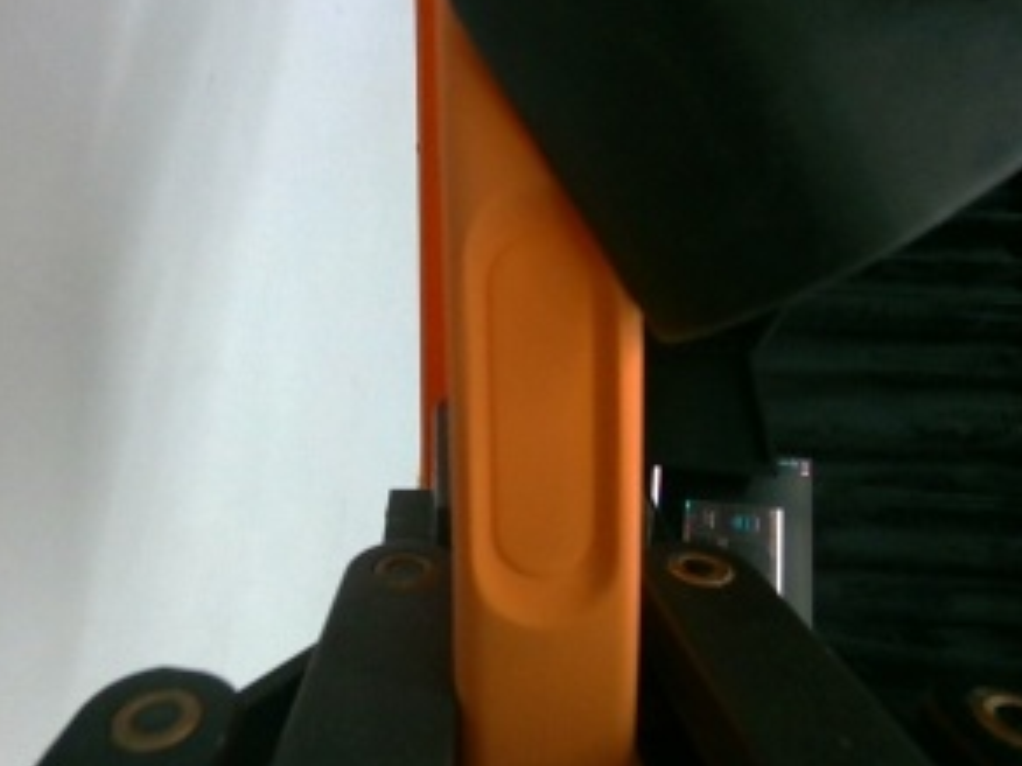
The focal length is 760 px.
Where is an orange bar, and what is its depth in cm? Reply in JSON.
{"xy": [544, 316], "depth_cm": 5.2}
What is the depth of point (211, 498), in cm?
22.6
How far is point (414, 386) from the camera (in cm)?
44.6
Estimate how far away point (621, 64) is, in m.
0.04
